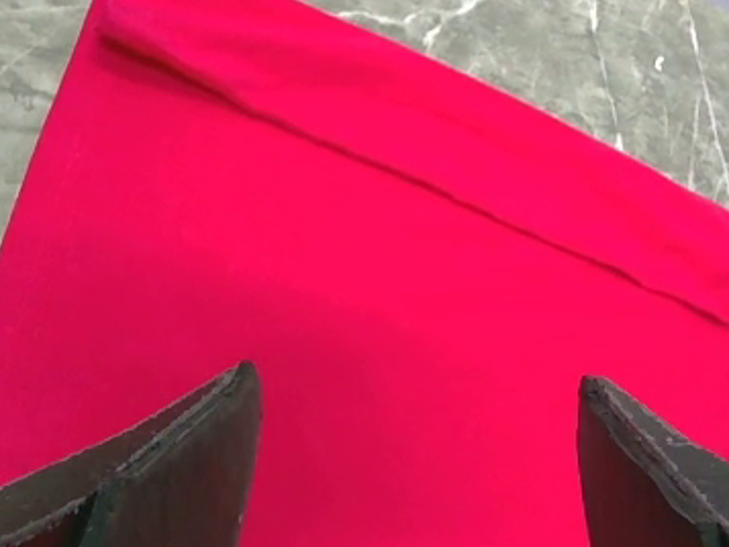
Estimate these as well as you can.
Operator: Find the real distance, not the image one, between the spot at (384, 345) and the spot at (339, 78). [m] Roughly is fine. Use a full sentence.
Robot: The 3D distance between the spot at (384, 345) and the spot at (339, 78) comes to 0.14 m.
Operator: What is the depth value of the spot at (648, 307)? [m] Roughly is fine. Use a full sentence.
Robot: Looking through the camera, the spot at (648, 307) is about 0.46 m away.
Operator: The spot at (62, 268) and the spot at (642, 376): which one is nearer to the camera? Use a full sentence.
Robot: For the spot at (62, 268) versus the spot at (642, 376), closer to the camera is the spot at (62, 268).
Operator: Let me know the depth of the spot at (570, 286). [m] Roughly is fine. Use a full sentence.
Robot: From the lens, the spot at (570, 286) is about 0.44 m away.
Operator: what is distance of the spot at (339, 78) to the camera
[m] Roughly is fine. Use a full sentence.
Robot: The depth of the spot at (339, 78) is 0.42 m.
